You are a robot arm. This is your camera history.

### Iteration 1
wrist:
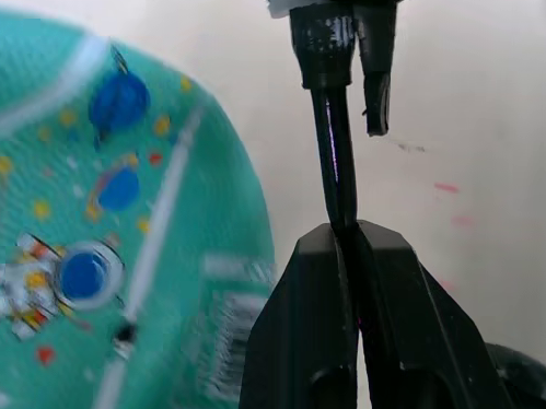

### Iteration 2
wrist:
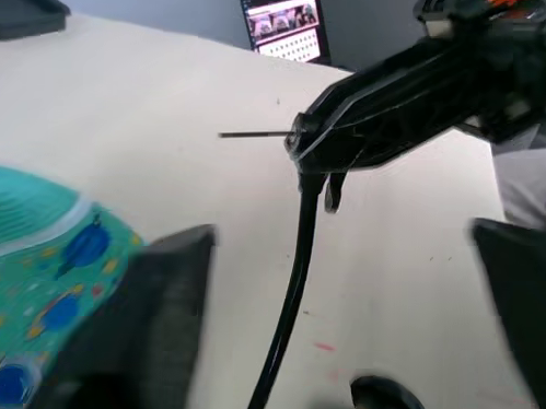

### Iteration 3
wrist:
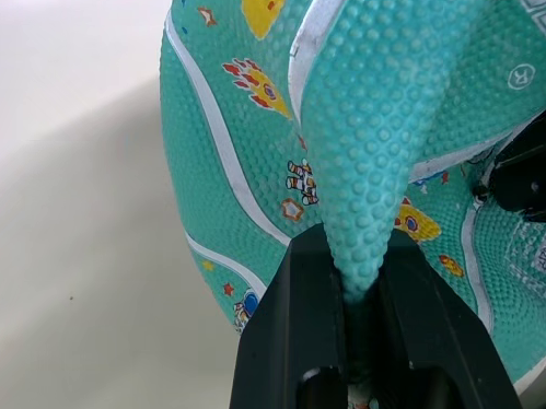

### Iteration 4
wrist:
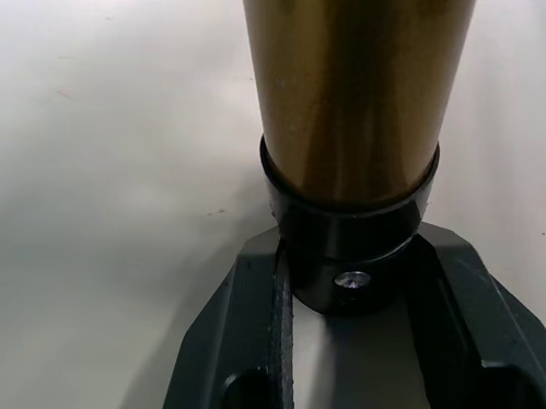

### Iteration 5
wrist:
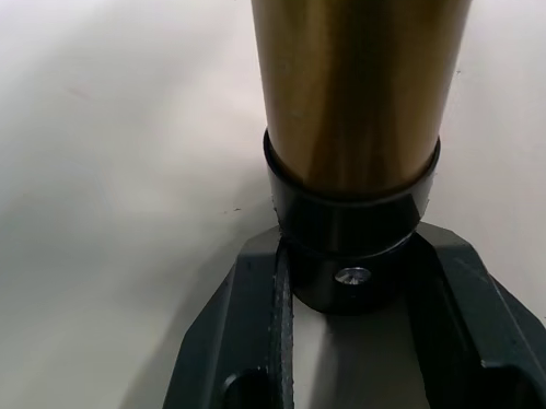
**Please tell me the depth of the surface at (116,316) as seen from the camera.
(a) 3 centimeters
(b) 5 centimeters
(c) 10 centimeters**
c

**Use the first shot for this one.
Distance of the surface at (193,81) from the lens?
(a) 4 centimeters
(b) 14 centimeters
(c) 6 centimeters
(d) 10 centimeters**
b

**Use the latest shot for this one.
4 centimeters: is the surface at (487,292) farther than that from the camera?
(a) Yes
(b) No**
a

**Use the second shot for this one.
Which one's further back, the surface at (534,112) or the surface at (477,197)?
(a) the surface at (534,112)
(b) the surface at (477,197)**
b

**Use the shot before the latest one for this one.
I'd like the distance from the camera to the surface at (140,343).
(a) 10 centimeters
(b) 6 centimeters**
a

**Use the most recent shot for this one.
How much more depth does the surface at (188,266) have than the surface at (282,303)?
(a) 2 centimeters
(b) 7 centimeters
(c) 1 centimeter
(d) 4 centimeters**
d

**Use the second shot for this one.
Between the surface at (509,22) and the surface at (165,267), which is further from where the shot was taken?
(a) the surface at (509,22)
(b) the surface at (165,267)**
a

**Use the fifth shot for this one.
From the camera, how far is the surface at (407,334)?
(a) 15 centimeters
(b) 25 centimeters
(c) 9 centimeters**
c

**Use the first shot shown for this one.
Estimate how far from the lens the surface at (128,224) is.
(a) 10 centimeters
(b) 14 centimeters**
b

